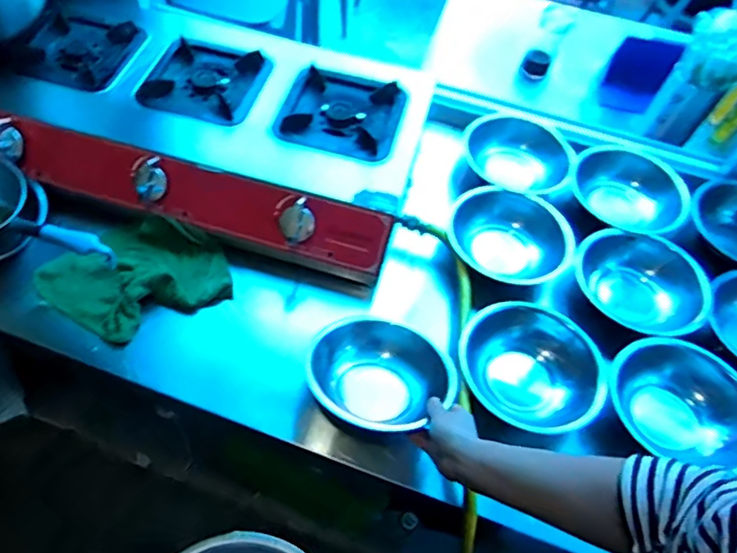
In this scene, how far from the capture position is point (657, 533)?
407 millimetres

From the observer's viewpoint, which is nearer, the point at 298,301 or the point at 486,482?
the point at 486,482

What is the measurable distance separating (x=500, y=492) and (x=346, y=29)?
8.109 ft

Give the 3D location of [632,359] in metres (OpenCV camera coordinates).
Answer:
(0.354, 0.115, 0.802)

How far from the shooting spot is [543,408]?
753mm

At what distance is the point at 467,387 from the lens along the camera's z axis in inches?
28.58

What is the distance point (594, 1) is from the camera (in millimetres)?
2261

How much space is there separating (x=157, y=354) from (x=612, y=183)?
782 mm

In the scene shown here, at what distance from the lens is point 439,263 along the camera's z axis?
35.45 inches

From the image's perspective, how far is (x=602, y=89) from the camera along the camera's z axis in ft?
4.179

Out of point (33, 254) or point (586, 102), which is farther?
point (586, 102)

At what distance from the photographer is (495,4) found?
1.444 m

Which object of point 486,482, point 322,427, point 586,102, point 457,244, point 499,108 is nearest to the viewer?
point 486,482

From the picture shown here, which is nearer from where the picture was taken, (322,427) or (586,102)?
(322,427)

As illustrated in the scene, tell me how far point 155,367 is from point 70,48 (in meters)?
0.553

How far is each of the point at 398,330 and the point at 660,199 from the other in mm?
530

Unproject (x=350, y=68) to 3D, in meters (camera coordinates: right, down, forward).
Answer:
(-0.036, -0.354, 0.983)

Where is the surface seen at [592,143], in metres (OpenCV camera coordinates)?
(0.380, -0.227, 1.034)

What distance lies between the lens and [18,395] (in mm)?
1317

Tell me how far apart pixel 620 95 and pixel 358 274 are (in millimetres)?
787

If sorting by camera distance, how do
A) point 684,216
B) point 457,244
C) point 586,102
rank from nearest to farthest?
point 457,244, point 684,216, point 586,102

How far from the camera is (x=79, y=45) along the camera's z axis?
89.0cm

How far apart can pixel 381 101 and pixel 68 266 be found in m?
0.538
